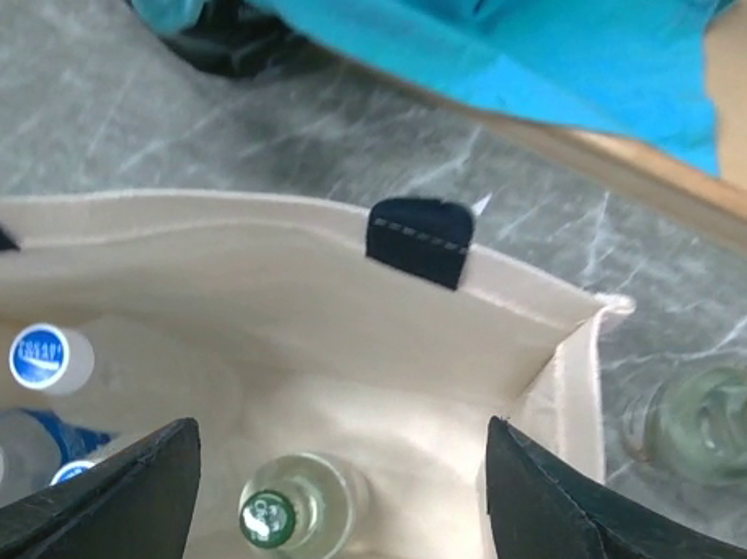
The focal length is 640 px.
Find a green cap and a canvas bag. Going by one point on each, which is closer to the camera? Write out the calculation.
Green cap: at (268, 517), depth ≈ 30.0 cm
Canvas bag: at (384, 367), depth ≈ 43.7 cm
Compare the depths: 30.0 < 43.7
Closer to the camera: green cap
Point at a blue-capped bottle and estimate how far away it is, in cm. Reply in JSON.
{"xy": [7, 460], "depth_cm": 30.6}
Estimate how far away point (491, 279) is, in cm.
23.1
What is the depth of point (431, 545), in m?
0.448
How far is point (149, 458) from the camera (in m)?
0.116
